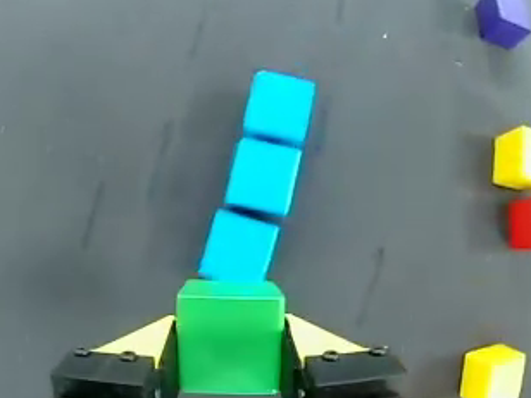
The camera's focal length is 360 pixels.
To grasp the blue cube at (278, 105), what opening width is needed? The blue cube at (278, 105): about 3.1 cm.
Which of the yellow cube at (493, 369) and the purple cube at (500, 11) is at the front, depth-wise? That's the yellow cube.
